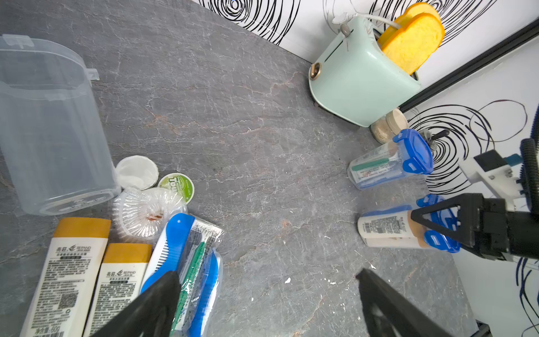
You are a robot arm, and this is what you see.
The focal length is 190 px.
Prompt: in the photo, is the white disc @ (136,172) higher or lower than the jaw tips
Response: In the photo, the white disc @ (136,172) appears higher than the jaw tips.

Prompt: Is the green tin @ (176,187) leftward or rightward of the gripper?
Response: Going by the photo, left.

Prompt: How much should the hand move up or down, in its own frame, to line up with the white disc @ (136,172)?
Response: Move 2.2 cm down.

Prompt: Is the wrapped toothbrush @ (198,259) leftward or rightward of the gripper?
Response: Going by the photo, left.

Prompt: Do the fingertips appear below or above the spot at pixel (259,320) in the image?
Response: The fingertips appear above the spot at pixel (259,320) in the image.

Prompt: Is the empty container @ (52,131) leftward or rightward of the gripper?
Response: Going by the photo, left.

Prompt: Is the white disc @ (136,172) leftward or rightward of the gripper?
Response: Going by the photo, left.

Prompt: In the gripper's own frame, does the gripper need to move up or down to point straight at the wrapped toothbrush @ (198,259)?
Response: Go down.

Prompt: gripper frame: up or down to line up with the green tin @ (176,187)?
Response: In the end effector's frame, pointing straight at the green tin @ (176,187) requires the gripper to move down.

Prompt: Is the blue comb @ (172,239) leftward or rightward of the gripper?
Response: Going by the photo, left.

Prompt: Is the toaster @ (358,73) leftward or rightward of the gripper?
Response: Going by the photo, right.

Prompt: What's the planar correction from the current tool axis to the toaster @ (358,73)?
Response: The in-plane displacement from the gripper axis to the toaster @ (358,73) amounts to 19.1 cm right and 8.1 cm up.

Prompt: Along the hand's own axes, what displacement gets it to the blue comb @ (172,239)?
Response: Move the gripper 11.3 cm left, 8.1 cm down and 10.2 cm forward.

